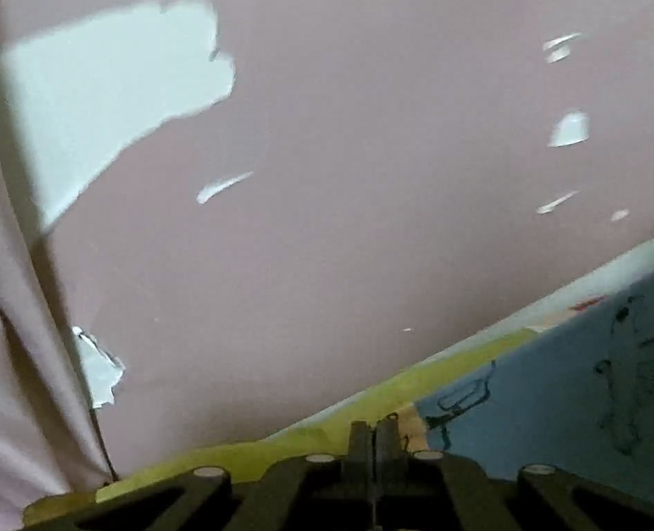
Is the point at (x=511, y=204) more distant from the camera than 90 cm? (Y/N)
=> N
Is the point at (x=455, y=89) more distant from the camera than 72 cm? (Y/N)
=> N
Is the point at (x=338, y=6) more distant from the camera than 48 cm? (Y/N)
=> N
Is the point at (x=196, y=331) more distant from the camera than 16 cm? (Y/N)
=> Y
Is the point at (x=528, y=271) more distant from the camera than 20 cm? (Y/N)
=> Y
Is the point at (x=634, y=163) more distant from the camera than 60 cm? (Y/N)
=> N
